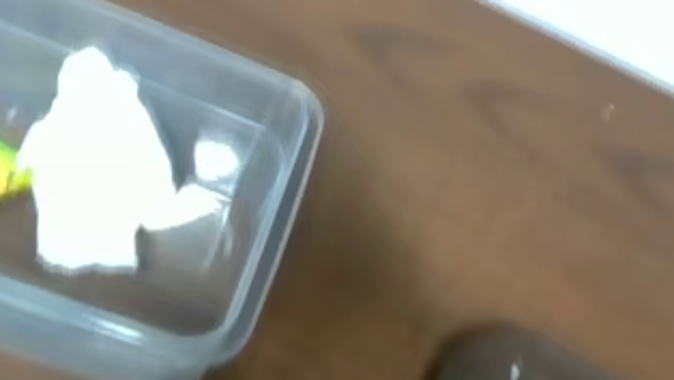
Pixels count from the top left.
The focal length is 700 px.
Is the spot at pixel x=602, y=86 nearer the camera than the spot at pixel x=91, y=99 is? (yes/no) no
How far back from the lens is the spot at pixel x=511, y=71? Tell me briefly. I'd estimate 49.9 centimeters.
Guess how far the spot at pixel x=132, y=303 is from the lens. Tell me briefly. 33.3 centimeters from the camera.
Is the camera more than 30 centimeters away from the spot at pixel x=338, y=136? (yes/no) yes
